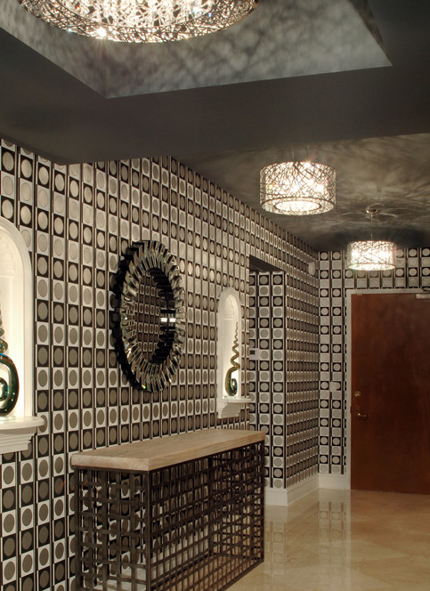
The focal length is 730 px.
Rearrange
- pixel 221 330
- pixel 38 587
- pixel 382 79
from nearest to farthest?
pixel 382 79
pixel 38 587
pixel 221 330

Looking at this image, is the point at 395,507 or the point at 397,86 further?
the point at 395,507

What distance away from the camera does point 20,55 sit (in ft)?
8.56

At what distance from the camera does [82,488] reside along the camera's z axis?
13.0ft

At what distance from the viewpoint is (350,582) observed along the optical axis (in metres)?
5.02

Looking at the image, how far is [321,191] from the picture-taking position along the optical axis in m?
4.68

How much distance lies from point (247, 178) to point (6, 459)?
309cm

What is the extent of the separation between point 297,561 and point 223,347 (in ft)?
5.80

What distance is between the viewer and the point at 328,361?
909 cm

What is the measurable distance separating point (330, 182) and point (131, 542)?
2.57 m

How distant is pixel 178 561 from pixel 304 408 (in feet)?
11.9

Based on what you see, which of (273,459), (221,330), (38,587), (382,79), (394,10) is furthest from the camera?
(273,459)

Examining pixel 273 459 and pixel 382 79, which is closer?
pixel 382 79

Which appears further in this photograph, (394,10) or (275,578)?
(275,578)

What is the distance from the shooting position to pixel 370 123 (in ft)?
11.0

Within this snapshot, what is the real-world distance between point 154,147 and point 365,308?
5.68 meters

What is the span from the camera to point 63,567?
3905mm

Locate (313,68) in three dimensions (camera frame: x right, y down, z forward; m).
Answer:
(0.38, -0.87, 2.78)

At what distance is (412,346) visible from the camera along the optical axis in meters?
8.77

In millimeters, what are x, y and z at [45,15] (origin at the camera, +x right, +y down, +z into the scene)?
(-442, -731, 1875)

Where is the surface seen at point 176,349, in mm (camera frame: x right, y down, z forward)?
(-267, 375, 5050)

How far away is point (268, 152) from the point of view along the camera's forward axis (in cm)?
506

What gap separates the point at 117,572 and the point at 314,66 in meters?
2.94
